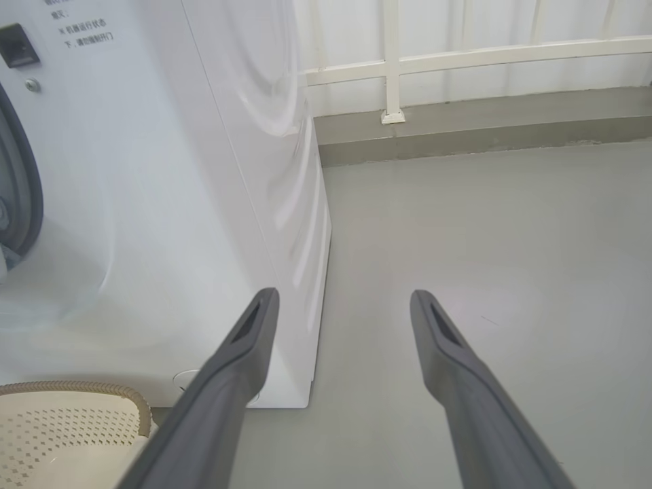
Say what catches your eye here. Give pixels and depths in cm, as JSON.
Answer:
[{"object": "white railing", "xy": [511, 53], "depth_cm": 95.3}]

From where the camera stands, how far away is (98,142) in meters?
0.215

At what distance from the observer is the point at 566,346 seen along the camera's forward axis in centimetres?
45.5

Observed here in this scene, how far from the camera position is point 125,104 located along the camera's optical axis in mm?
198

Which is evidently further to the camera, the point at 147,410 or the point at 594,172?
the point at 594,172

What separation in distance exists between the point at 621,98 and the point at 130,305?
132.2 cm

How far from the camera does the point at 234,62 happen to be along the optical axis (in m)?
0.280

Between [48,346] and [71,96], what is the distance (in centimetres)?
31.1

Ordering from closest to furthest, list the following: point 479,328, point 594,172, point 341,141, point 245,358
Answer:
point 245,358
point 479,328
point 594,172
point 341,141

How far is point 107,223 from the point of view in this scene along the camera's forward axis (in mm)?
259

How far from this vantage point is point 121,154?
0.217 m

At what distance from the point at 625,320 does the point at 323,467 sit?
0.484 meters

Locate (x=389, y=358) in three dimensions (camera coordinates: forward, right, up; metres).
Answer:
(0.493, 0.095, -0.172)

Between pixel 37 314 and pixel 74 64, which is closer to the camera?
pixel 74 64

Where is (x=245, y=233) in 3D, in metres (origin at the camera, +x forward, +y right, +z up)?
(0.276, -0.065, 0.008)

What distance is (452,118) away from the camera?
3.322 ft

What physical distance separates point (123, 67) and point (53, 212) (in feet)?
0.535

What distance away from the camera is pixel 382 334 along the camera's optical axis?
0.530 metres
